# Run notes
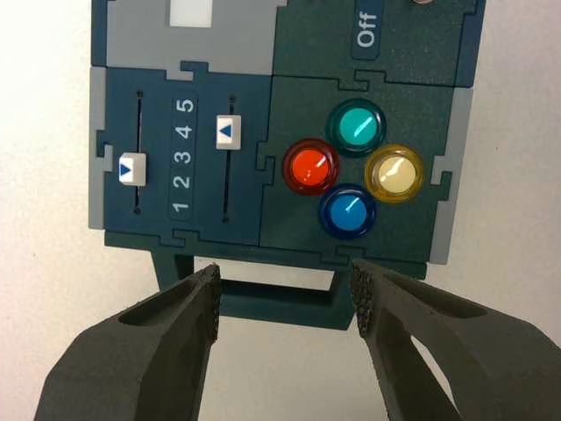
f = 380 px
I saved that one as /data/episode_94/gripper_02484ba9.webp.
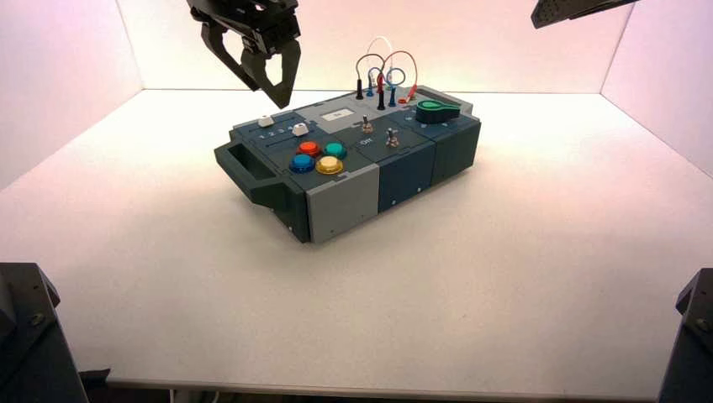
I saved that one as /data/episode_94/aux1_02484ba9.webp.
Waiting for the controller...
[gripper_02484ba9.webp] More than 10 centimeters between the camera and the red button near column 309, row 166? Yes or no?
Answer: Yes.
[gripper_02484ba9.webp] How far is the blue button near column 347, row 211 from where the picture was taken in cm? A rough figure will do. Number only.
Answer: 21
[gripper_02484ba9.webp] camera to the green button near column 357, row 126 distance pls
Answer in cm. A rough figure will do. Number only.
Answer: 20
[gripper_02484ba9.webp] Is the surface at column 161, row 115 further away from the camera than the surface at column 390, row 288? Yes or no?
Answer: Yes.
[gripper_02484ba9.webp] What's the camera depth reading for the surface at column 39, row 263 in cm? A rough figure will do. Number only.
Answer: 33
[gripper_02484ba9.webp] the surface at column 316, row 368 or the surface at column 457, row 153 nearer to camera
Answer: surface at column 457, row 153
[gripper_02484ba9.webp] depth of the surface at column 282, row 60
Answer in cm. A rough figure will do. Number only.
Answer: 21
